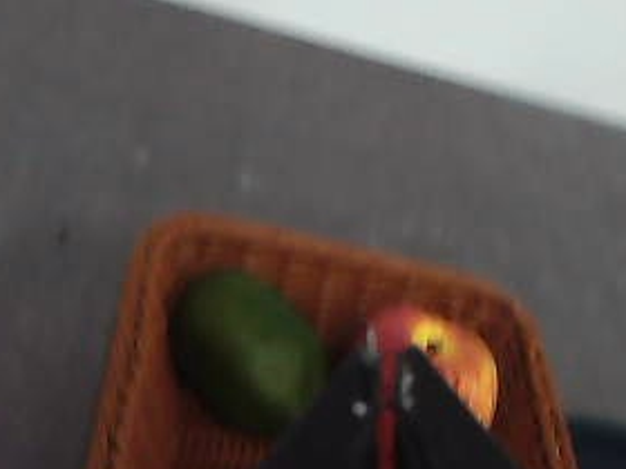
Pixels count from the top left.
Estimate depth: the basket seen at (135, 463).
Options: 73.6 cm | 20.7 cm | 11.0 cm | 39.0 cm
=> 39.0 cm
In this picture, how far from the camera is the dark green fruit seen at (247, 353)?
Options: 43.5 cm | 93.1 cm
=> 43.5 cm
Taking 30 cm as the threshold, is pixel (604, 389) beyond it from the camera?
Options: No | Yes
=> Yes
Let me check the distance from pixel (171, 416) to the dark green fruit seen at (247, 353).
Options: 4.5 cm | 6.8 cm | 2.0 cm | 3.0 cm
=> 4.5 cm
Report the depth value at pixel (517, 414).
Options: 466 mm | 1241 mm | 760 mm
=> 466 mm
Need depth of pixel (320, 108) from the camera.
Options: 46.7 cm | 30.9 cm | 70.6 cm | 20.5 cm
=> 70.6 cm
